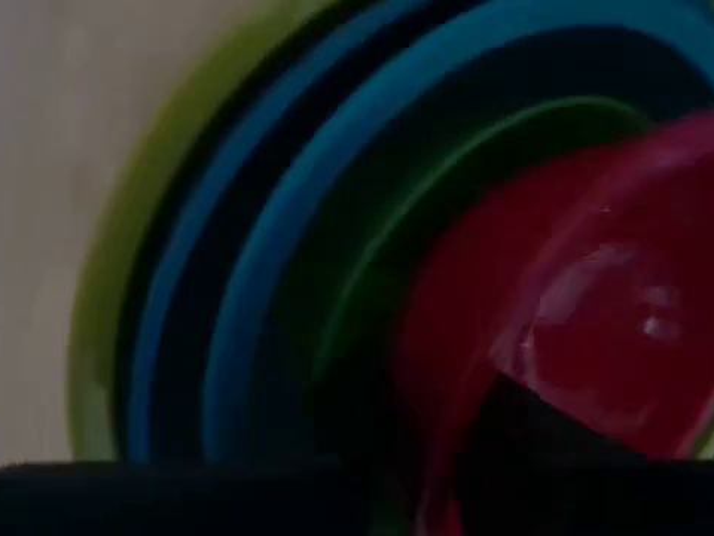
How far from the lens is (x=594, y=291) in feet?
0.435

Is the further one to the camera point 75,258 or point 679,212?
point 75,258

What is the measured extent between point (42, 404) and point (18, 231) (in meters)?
0.055

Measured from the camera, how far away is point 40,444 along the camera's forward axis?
0.503ft

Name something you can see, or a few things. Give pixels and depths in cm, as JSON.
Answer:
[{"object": "red bowl", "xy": [629, 283], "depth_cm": 13.3}]

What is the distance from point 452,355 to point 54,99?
122 millimetres

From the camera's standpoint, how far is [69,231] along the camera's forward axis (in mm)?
138

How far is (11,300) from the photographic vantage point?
138 mm

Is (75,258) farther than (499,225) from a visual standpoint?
Yes

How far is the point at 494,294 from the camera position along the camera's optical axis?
8.2 centimetres

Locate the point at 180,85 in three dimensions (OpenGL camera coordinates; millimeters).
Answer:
(-50, 51, -136)

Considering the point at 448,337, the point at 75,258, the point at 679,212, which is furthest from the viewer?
the point at 75,258

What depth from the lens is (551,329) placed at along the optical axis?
5.26 inches

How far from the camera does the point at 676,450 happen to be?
130 mm

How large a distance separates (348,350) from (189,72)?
0.096 meters

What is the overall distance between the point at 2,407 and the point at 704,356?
0.682ft

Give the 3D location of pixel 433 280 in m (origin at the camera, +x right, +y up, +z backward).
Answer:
(0.015, -0.002, -0.094)

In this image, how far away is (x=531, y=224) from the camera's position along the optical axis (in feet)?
0.285
